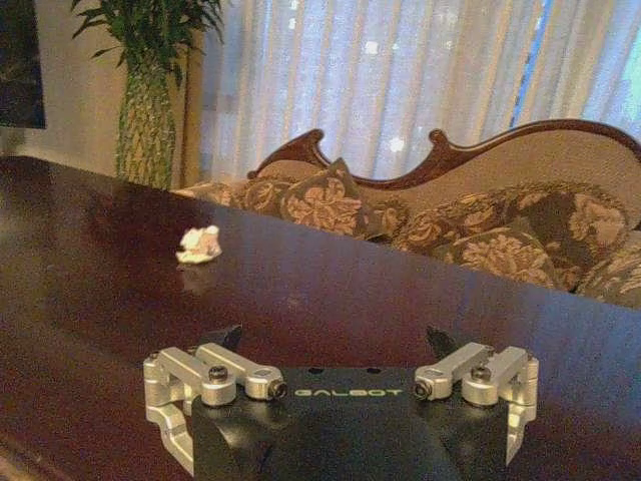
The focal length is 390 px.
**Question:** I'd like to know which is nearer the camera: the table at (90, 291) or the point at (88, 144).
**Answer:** table at (90, 291)

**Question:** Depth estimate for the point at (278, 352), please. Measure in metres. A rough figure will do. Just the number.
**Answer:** 0.3

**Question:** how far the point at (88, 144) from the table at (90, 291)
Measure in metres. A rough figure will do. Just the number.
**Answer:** 2.8

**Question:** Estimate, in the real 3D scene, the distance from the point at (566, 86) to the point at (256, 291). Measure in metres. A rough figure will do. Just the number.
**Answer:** 2.2

